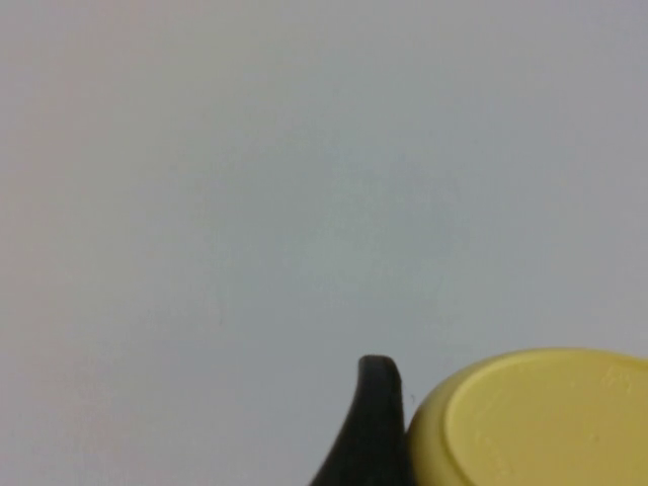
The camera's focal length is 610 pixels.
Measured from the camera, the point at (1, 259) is 46cm away.
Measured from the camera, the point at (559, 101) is 51cm away.
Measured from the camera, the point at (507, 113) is 50cm away.
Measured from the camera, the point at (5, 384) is 48cm away.
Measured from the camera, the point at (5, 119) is 44cm away.
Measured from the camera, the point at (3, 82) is 43cm away.
